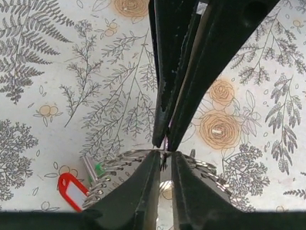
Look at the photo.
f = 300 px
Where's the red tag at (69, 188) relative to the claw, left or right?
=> Left
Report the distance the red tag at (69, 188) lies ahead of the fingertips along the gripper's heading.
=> Around 3.4 cm
